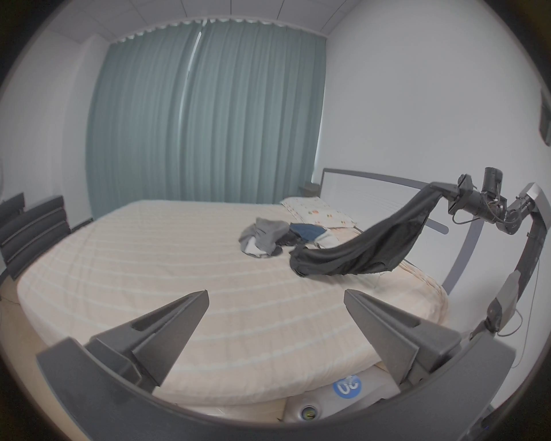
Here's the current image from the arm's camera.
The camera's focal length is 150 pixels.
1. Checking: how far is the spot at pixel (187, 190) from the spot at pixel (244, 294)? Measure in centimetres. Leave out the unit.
164.9
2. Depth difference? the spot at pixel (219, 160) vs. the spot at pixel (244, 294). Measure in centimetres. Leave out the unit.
116.0
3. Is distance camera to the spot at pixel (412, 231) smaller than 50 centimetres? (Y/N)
Y
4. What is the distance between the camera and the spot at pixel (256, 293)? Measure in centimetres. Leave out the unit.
44.9
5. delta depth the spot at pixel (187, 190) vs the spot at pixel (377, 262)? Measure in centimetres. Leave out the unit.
123.2
